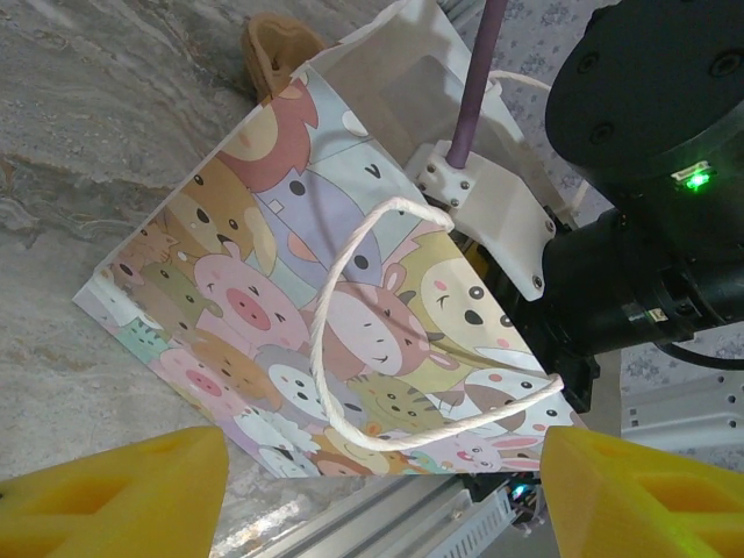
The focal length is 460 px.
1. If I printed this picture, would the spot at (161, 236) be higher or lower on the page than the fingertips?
higher
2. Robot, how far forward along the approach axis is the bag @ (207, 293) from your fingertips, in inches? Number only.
5.4
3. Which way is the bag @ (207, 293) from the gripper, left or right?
left
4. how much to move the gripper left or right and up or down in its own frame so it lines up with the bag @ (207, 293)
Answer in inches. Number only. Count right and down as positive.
[-3.5, 1.4]
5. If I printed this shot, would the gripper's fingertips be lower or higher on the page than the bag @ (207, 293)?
lower
